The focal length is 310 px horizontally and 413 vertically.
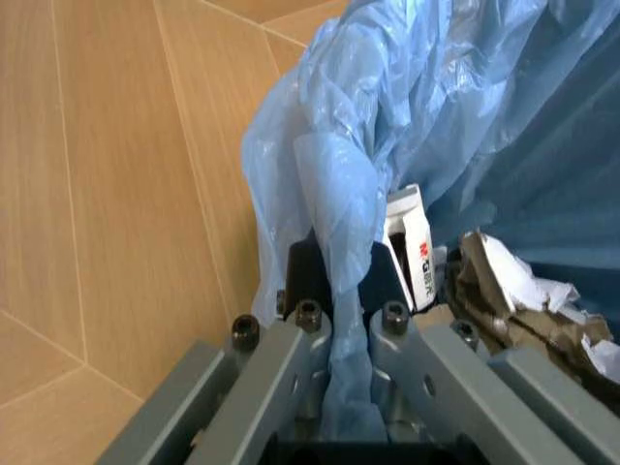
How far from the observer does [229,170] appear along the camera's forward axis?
0.386m

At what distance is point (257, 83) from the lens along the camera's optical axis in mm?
442

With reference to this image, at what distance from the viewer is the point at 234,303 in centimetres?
33.4

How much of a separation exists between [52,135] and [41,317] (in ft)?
0.571

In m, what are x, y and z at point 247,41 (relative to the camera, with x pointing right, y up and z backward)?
(-0.093, 0.217, -0.471)

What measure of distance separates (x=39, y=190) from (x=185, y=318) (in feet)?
0.686

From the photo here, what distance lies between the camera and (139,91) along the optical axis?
417mm

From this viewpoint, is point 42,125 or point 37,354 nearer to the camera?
point 37,354

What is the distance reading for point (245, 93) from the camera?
435 millimetres

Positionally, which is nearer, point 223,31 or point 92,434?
point 92,434

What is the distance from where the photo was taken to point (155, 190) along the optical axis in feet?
1.196

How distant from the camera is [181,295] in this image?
33.0cm

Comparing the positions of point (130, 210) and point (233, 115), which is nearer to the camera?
point (130, 210)

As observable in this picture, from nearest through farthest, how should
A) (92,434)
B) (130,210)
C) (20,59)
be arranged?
(92,434)
(130,210)
(20,59)

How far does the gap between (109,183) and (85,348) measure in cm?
14.1

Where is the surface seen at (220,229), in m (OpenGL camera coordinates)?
(-0.101, 0.004, -0.356)

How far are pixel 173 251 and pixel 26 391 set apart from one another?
6.26 inches

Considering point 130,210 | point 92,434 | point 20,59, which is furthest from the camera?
point 20,59

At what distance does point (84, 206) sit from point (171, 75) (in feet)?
0.583

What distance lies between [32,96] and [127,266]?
0.235 metres

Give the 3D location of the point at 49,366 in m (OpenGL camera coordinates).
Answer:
(-0.249, -0.095, -0.297)

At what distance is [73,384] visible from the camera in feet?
0.961

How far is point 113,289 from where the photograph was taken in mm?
324
